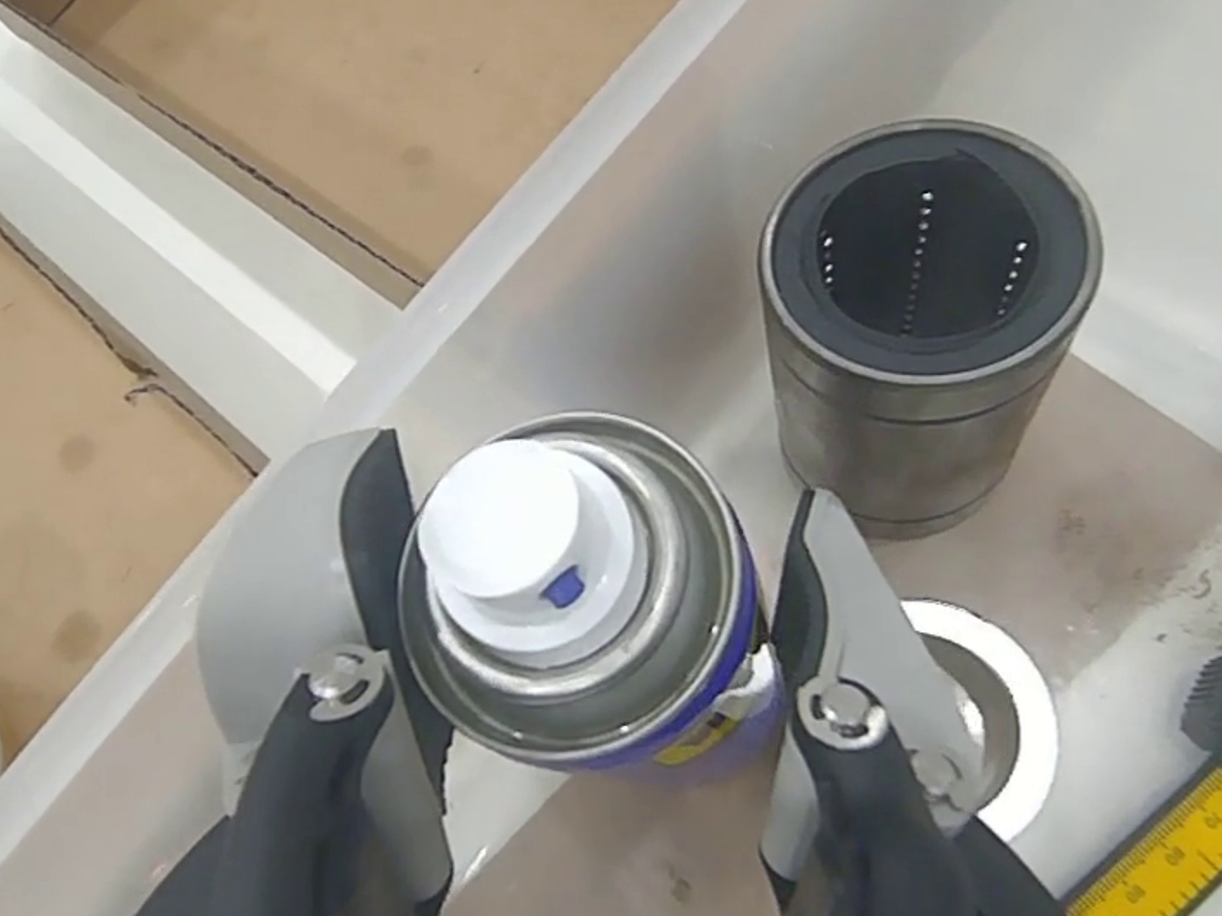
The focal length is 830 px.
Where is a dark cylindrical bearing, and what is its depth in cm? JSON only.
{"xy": [929, 267], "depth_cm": 14.7}
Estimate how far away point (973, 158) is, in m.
0.132
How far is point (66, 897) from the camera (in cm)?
11.9
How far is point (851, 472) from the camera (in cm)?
15.5
